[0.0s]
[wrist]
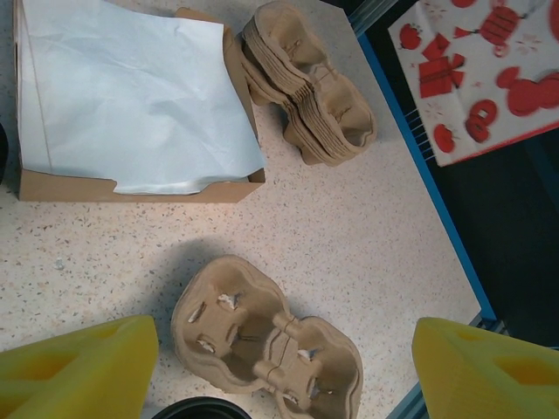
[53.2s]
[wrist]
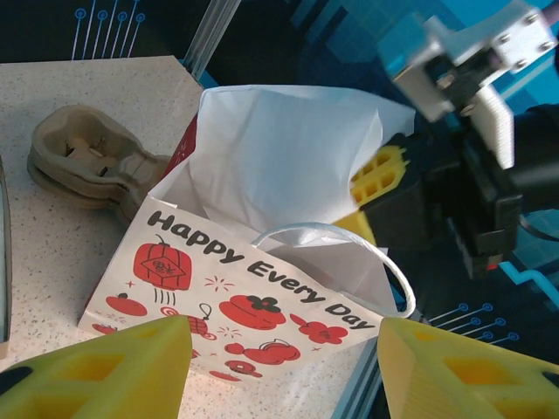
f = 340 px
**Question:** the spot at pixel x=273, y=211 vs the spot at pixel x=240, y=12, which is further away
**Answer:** The spot at pixel x=240, y=12

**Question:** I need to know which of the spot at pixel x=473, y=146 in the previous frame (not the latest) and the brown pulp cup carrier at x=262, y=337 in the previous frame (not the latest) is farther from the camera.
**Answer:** The spot at pixel x=473, y=146 in the previous frame (not the latest)

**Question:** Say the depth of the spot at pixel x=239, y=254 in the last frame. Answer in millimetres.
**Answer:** ~229 mm

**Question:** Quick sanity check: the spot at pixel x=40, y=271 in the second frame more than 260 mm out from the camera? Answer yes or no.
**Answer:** Yes

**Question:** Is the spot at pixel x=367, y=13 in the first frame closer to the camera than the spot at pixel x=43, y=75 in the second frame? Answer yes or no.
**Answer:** No

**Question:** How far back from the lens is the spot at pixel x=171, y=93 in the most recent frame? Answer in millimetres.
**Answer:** ~674 mm

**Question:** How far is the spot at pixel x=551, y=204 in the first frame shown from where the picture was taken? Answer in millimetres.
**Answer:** ~601 mm

